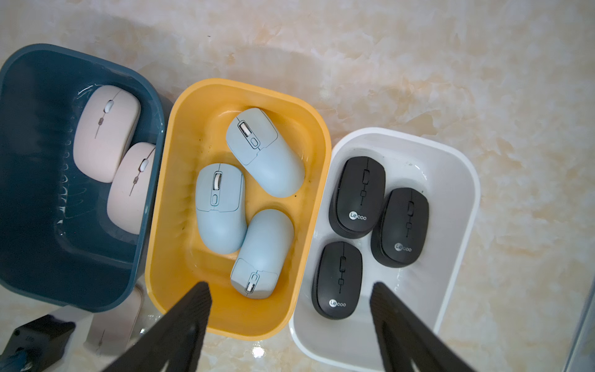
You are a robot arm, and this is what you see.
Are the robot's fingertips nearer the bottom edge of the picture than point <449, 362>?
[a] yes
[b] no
b
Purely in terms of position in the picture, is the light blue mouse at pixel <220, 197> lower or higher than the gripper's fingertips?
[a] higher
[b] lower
a
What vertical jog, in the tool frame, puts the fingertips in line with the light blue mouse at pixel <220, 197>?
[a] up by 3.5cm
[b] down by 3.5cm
b
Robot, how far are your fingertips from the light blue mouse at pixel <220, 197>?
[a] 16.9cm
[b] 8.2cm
a
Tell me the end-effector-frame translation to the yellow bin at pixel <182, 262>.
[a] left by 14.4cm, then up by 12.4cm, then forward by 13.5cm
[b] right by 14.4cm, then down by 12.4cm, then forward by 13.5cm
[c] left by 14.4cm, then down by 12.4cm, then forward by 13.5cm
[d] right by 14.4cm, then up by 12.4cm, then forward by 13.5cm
c
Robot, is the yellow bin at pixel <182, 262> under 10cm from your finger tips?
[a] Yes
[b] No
b
